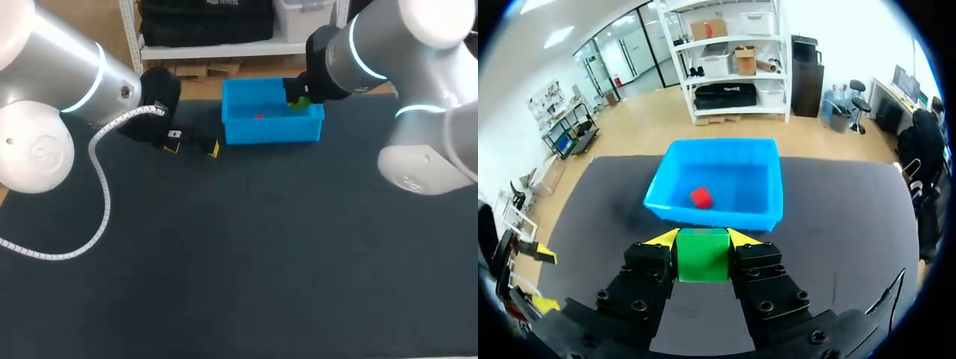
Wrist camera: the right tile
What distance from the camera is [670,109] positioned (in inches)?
88.98

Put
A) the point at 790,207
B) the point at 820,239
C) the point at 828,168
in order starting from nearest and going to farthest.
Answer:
1. the point at 820,239
2. the point at 790,207
3. the point at 828,168

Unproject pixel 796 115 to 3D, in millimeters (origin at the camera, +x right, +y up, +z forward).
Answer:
(1069, 716, 1617)

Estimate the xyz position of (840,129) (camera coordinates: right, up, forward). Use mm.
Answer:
(1522, 515, 1296)

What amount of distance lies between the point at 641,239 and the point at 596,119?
13.445 feet

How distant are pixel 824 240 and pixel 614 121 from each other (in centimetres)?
334.5

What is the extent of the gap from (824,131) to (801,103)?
415mm

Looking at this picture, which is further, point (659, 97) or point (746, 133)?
point (659, 97)

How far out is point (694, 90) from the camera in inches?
69.71

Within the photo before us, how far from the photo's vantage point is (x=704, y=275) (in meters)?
0.080

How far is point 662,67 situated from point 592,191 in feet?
11.474

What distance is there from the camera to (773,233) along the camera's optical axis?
250 millimetres

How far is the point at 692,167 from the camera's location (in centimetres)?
38.3

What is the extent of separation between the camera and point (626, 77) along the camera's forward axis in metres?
2.938

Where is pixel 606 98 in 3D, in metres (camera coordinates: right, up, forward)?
(-2.678, 1.989, 3.148)

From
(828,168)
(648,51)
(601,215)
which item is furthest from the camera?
(648,51)

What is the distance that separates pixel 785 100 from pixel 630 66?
338.7 cm

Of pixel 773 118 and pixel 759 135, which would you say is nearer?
pixel 759 135

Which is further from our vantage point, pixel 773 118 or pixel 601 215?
pixel 773 118

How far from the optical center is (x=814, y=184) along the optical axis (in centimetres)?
28.8

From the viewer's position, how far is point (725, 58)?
1.137 metres

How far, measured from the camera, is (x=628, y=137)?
2011 millimetres

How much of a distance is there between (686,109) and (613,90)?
103.43 inches
